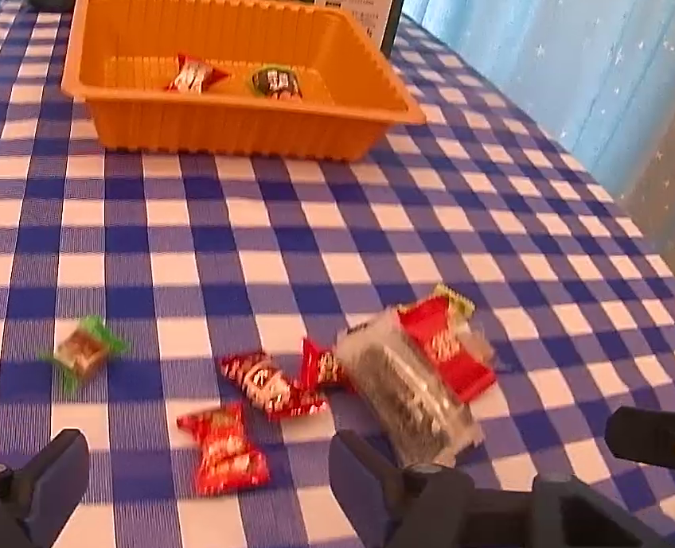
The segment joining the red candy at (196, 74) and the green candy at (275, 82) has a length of 8.0 centimetres.
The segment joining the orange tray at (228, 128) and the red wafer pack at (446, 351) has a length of 23.2 centimetres.
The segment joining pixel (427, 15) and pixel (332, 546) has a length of 94.8 centimetres.
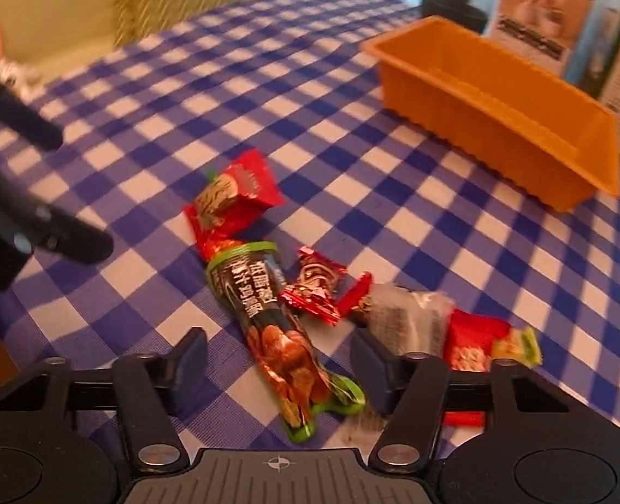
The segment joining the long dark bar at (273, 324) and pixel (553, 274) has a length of 23.6 centimetres.
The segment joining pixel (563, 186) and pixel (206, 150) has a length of 31.3 centimetres.
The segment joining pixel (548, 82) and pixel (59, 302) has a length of 54.3 centimetres.
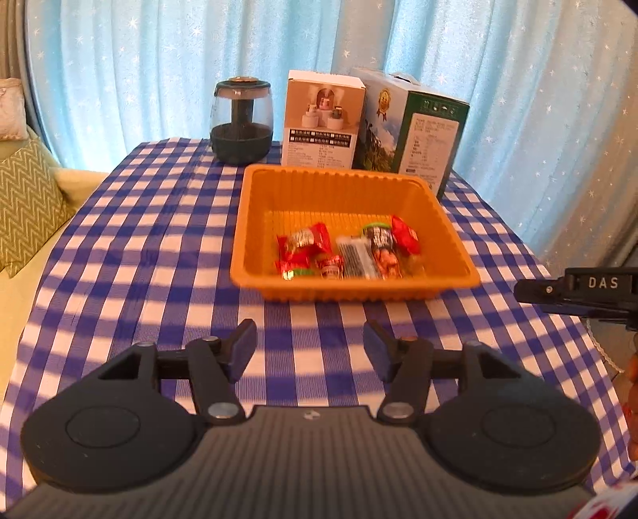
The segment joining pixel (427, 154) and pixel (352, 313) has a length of 30.7 centimetres.
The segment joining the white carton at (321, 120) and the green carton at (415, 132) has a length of 16.3 centimetres.
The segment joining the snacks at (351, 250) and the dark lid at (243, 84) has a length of 36.6 centimetres.
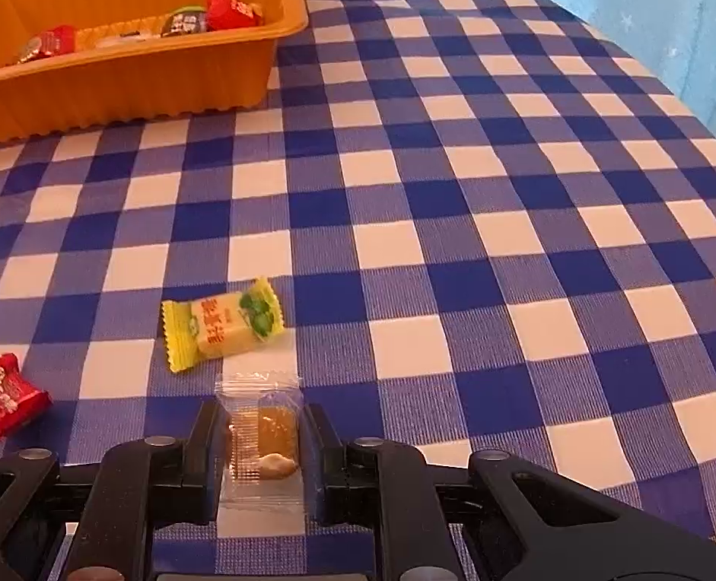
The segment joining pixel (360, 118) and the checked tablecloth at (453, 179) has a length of 7.4 centimetres.
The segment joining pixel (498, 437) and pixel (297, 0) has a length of 24.9 centimetres.
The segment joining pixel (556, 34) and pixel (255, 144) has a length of 26.5 centimetres.
